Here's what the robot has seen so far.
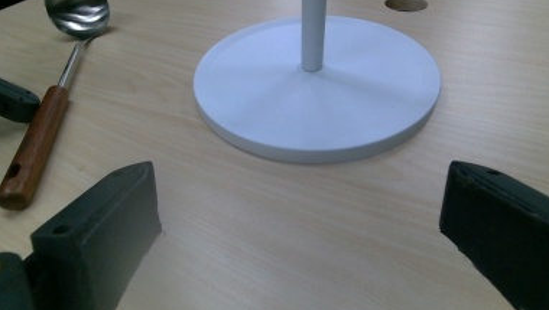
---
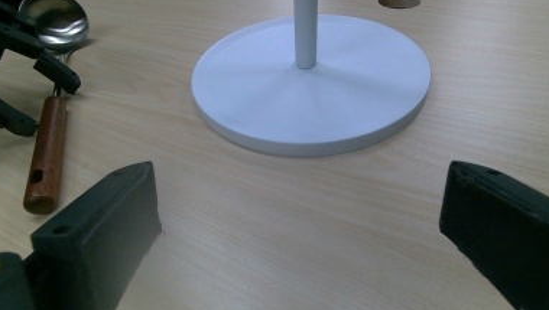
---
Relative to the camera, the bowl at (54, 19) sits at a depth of 37.0 cm.
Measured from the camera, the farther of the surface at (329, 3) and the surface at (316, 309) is the surface at (329, 3).
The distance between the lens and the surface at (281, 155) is 22.1 cm.
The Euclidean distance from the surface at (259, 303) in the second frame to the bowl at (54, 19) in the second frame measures 41.1 cm.
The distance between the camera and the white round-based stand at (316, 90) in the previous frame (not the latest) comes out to 25.0 cm.
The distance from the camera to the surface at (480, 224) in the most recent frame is 7.9 cm.
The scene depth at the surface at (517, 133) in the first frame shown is 21.9 cm.
